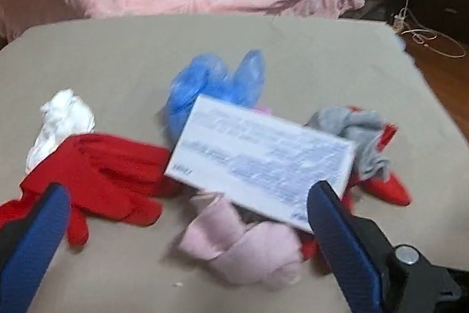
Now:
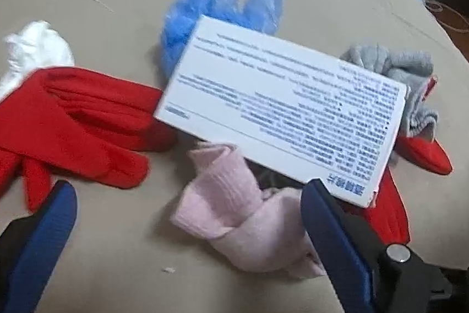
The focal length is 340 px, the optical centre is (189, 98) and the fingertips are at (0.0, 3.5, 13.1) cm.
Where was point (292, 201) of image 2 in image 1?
[266, 231]
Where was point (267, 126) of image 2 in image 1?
[248, 178]
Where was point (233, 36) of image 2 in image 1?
[222, 111]
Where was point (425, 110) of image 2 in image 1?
[376, 158]
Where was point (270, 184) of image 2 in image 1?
[251, 220]
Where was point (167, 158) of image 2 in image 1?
[175, 203]
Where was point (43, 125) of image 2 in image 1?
[77, 179]
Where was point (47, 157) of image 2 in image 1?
[81, 203]
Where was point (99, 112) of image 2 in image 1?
[122, 168]
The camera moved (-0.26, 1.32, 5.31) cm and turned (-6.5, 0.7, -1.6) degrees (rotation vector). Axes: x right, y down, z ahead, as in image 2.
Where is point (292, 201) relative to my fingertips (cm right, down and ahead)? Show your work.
In image 1: (266, 231)
Lens distortion: significant, but it mostly cancels in the depth
With the camera's turn undone = (266, 231) rotated by (6.5, -0.7, 1.6) degrees = (256, 190)
Parallax in x = 256 − 292 = -36 px
Pixels from centre = 256 − 189 = 67 px
Depth = (focal length × move right − pixels from centre × move ahead) ÷ parallax = (340 × (-0.26) − 67 × 5.31) ÷ (-36) = (-88.4 − 355.77) ÷ (-36) = -444.17 ÷ (-36) = 12.3 cm
Right of the camera ≈ 4.0 cm
Down from the camera ≈ 4.0 cm
Offset = (right, down, depth) − fingertips = (4.0, 4.0, 12.3) − (0.0, 3.5, 13.1) = (4.0, 0.5, -0.8) cm
Would the fingertips close on that exact spot? maybe
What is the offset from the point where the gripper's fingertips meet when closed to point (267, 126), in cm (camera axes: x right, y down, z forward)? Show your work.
In image 1: (248, 178)
Lens distortion: small
With the camera's turn undone = (248, 178) rotated by (6.5, -0.7, 1.6) degrees = (241, 140)
Parallax in x = 241 − 267 = -26 px
Pixels from centre = 241 − 189 = 52 px
Depth = (focal length × move right − pixels from centre × move ahead) ÷ parallax = (340 × (-0.26) − 52 × 5.31) ÷ (-26) = (-88.4 − 276.12) ÷ (-26) = -364.52 ÷ (-26) = 14.0 cm
Right of the camera = (x − centre x) × depth ÷ focal length = (267 − 189) × 14.0 ÷ 340 = 3.2 cm
Down from the camera = (y − centre y) × depth ÷ focal length = (126 − 98) × 14.0 ÷ 340 = 1.2 cm
Offset = (right, down, depth) − fingertips = (3.2, 1.2, 14.0) − (0.0, 3.5, 13.1) = (3.2, -2.3, 0.9) cm
Would the fingertips close on that exact spot? no
